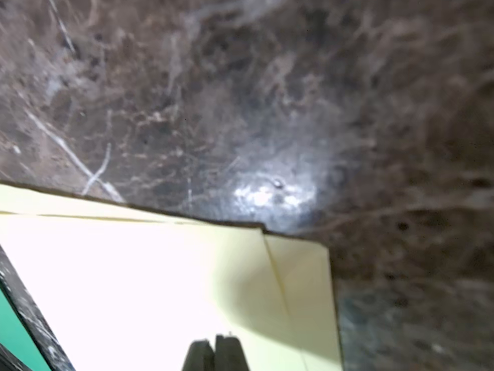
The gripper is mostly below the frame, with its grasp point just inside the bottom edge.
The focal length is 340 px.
gripper line-up move for the paper at pixel [301, 263]: 2.0 centimetres right, then 3.3 centimetres up.
